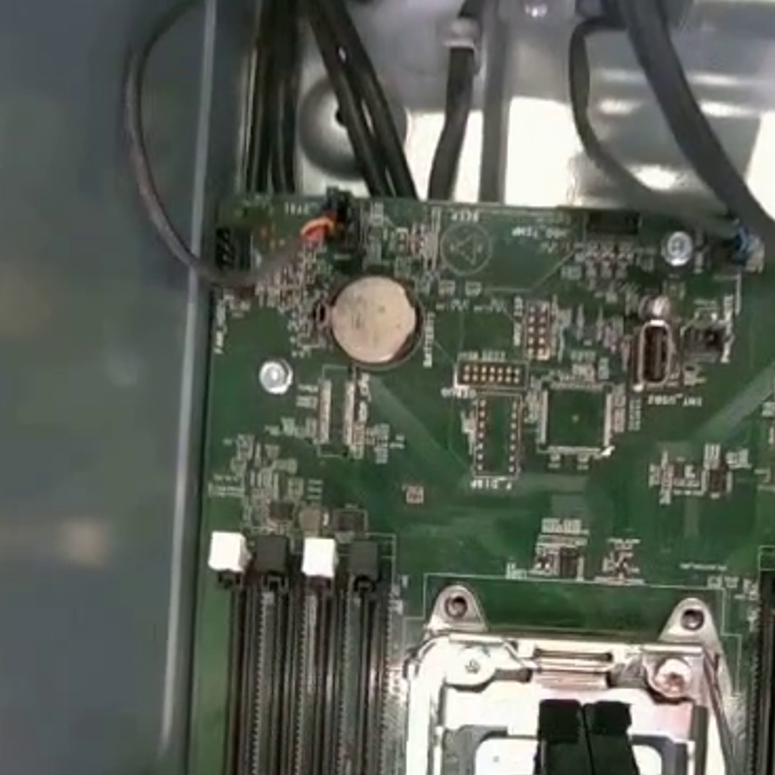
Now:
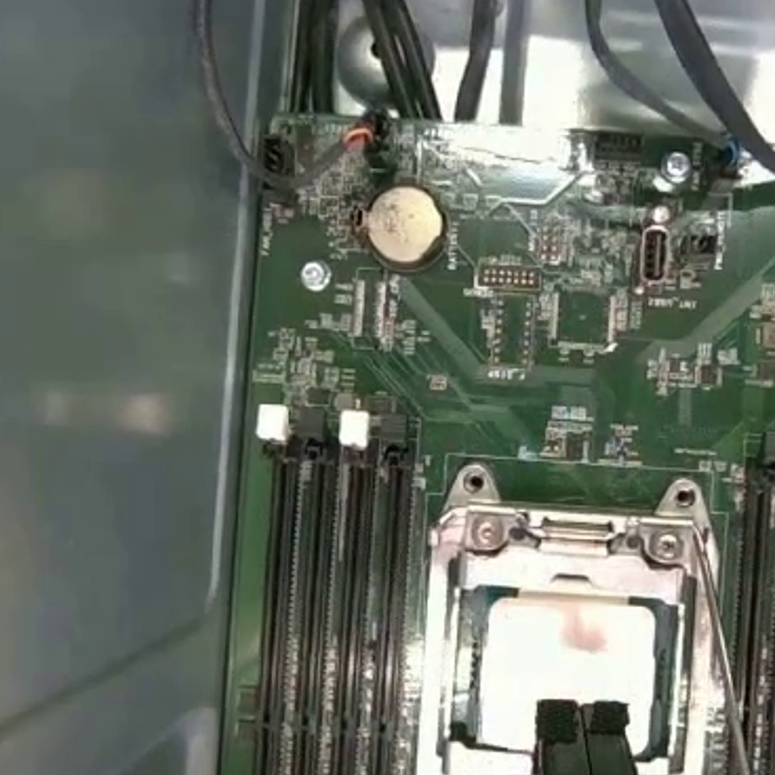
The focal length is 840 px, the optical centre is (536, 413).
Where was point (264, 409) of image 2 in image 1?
[217, 537]
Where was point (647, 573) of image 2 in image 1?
[652, 708]
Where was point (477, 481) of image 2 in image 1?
[460, 603]
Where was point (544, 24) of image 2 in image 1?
[528, 83]
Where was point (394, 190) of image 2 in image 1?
[362, 281]
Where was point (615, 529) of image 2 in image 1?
[616, 659]
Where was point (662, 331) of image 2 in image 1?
[664, 432]
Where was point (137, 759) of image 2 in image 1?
out of view
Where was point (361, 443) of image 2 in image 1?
[327, 573]
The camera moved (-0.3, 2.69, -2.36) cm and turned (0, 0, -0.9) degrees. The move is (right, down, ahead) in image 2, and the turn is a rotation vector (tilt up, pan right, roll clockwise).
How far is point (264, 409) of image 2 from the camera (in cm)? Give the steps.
Same point in image 1: (217, 537)
Lens distortion: small
Corrected for the turn = (217, 537) rotated by (0, 0, 0.9) degrees = (215, 532)
Parallax in y = 532 - 409 = 123 px
Pixels from centre = 532 - 413 = 119 px
Depth = (focal length * move down - pixels from centre * move ahead) / parallax = (840 * 2.69 - 119 * (-2.36)) / 123 = (2259.6 - (-280.84)) / 123 = 2540.44 / 123 = 20.7 cm
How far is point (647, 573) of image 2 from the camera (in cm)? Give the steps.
Same point in image 1: (652, 708)
Lens distortion: small
Corrected for the turn = (652, 708) rotated by (0, 0, 0.9) degrees = (647, 710)
Parallax in y = 710 - 573 = 137 px
Pixels from centre = 710 - 413 = 297 px
Depth = (focal length * move down - pixels from centre * move ahead) / parallax = (840 * 2.69 - 297 * (-2.36)) / 137 = (2259.6 - (-700.92)) / 137 = 2960.52 / 137 = 21.6 cm
